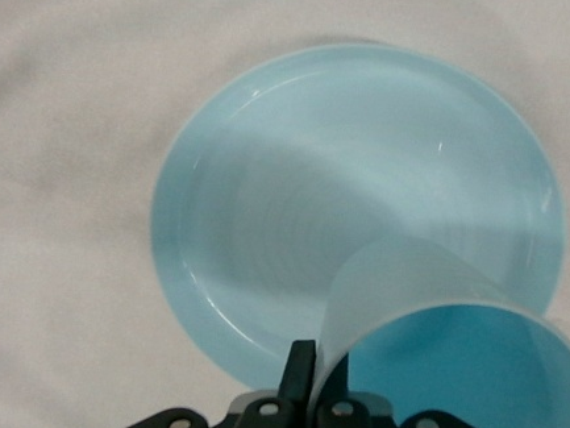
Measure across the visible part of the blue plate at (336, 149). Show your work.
Actual size ≈ 18.6 cm
Opposite edges: (154, 255), (540, 149)
Apparent size = √((540 - 154)² + (255 - 149)²) = 400 px
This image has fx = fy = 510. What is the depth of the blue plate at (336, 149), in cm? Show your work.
Depth = focal length · actual size / apparent size = 510 · 18.6 / 400 = 23.7 cm
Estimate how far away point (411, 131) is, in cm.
22.1
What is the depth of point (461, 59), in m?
0.21
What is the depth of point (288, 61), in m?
0.21
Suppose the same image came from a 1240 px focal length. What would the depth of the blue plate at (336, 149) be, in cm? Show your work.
Depth = focal length · actual size / apparent size = 1240 · 18.6 / 400 = 57.7 cm
